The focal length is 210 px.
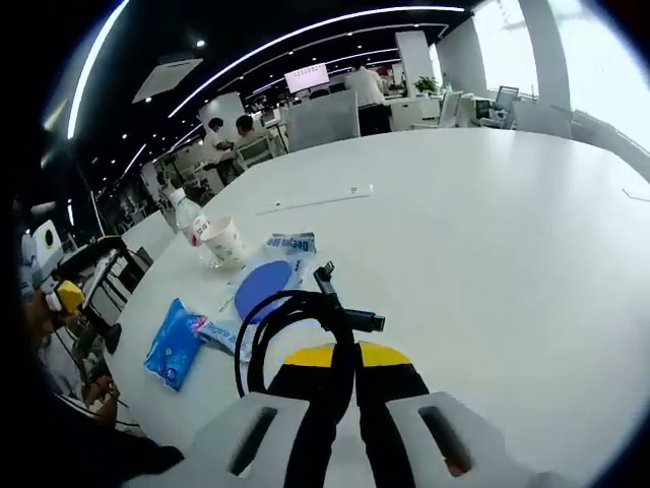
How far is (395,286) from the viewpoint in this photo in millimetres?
255

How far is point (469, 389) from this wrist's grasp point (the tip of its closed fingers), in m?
0.127

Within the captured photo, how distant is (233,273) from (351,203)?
0.271 meters

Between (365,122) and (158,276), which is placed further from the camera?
(365,122)

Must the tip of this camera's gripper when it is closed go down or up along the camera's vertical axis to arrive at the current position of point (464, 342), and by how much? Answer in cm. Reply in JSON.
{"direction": "down", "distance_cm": 3.8}

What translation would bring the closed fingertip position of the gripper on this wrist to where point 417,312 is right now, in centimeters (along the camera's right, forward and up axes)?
(7.0, 9.2, -1.4)

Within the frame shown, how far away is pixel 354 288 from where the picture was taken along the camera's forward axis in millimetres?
269

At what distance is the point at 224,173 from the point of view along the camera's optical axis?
3.311 m

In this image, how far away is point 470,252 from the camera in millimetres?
258

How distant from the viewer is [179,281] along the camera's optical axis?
1.323 ft

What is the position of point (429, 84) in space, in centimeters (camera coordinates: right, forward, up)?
(130.9, 238.5, 250.5)

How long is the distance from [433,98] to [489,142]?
2526mm

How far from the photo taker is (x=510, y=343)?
0.154m

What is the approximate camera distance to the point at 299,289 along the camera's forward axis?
28.9cm

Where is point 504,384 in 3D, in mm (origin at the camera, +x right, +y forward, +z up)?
(150, 127, -126)

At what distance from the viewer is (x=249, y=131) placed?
2.273 meters

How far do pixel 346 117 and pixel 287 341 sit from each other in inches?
41.32

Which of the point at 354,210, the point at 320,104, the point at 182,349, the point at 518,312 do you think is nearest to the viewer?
the point at 518,312

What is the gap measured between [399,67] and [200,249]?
5436mm

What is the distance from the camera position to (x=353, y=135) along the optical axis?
96.6 centimetres

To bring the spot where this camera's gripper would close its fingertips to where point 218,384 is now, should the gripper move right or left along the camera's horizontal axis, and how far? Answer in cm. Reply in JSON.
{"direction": "left", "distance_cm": 16.7}

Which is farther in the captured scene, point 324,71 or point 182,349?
point 324,71

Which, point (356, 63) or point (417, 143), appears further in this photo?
point (356, 63)

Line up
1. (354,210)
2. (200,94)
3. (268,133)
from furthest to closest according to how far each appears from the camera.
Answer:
(200,94), (268,133), (354,210)

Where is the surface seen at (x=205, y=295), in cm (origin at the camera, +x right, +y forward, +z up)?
(-25.6, 33.6, -8.6)

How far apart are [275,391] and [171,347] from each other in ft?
0.954

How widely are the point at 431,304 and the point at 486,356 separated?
0.088 meters
